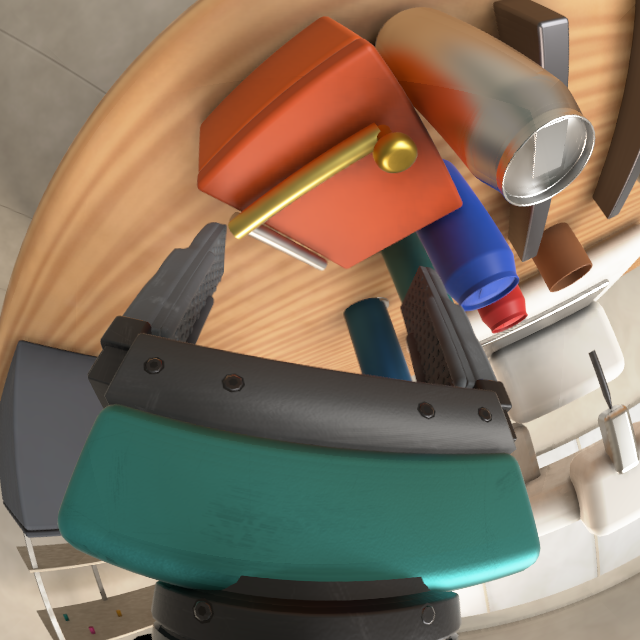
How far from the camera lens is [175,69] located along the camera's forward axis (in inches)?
4.08

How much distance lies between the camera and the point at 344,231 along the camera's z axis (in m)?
0.17

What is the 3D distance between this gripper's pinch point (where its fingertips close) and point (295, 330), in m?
0.29

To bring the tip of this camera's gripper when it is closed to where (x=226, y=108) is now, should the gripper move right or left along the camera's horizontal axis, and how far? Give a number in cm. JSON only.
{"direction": "left", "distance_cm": 4.5}

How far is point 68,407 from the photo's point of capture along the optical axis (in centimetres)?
27.7

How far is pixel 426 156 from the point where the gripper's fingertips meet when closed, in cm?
7.5

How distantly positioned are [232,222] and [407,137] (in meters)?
0.08

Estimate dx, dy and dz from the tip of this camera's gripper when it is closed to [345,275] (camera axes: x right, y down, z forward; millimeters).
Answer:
(27, -22, 181)

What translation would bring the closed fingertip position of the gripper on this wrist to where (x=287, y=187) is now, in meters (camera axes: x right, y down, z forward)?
(-0.013, -0.027, -0.036)

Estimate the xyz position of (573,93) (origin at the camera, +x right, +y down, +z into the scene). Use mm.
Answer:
(202, -181, 140)

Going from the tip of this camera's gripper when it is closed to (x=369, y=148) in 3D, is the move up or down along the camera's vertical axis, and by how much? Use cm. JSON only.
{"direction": "up", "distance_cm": 3.8}

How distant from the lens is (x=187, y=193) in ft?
0.59

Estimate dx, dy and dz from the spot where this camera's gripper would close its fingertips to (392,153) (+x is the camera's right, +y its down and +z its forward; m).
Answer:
(0.024, -0.030, -0.059)

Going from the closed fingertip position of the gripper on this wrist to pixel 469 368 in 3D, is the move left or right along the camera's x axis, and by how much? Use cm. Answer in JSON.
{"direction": "right", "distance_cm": 5.1}

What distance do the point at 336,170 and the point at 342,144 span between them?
1.1 cm

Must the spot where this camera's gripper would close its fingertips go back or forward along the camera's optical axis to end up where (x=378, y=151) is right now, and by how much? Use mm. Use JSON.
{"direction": "back", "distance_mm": 58}

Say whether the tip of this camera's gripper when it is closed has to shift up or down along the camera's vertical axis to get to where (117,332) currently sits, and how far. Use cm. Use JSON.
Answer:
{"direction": "down", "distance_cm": 2.9}

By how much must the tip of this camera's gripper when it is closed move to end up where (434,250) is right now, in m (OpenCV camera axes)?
(0.072, -0.018, 0.031)

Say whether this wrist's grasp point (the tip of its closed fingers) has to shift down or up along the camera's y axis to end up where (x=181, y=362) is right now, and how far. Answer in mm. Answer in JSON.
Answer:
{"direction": "down", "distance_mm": 35}
